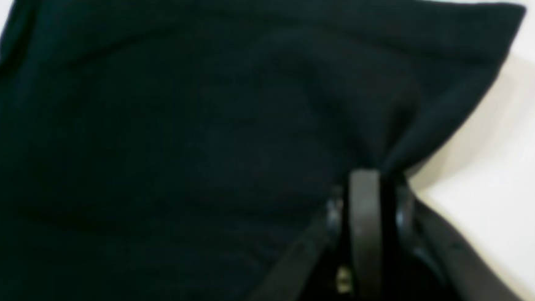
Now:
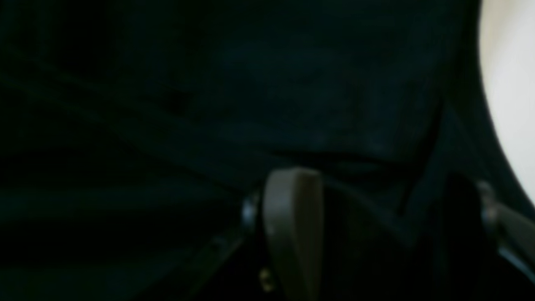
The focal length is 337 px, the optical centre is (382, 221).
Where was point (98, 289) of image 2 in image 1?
out of view
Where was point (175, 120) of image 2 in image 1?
out of view
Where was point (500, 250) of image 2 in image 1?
on the gripper
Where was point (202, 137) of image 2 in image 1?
out of view
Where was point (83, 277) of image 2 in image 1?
out of view
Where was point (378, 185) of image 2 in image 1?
out of view
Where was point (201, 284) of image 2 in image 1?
on the gripper
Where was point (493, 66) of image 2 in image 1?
out of view
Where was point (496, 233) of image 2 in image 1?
on the gripper
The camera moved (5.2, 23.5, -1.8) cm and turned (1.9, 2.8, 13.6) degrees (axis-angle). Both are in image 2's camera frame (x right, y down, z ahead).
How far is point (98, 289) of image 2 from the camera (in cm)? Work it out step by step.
Match in image 1: out of view, so can't triangulate
Depth ≈ 12.4 cm
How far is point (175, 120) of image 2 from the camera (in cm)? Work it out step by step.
Match in image 1: out of view, so can't triangulate
Depth ≈ 12.6 cm
